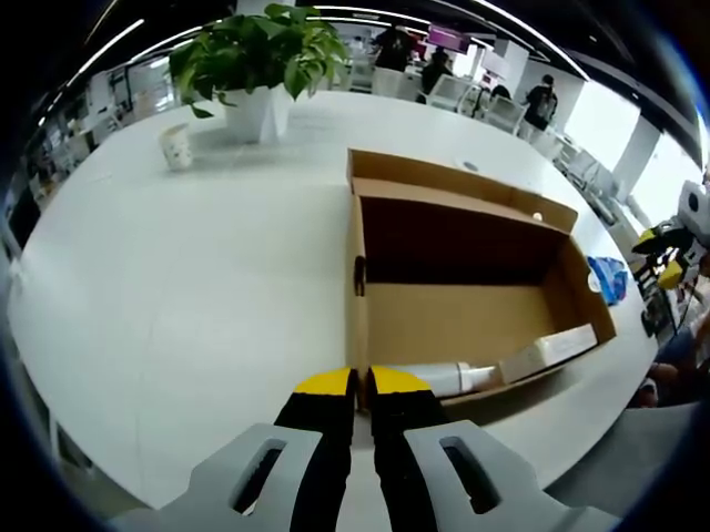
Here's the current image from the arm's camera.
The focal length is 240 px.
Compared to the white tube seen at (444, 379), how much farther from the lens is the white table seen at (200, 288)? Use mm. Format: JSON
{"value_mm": 40}

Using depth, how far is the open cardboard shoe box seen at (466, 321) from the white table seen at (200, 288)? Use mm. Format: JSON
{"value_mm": 285}

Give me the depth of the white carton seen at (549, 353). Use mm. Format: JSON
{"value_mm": 153}

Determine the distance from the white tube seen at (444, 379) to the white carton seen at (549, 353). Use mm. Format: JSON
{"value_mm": 106}

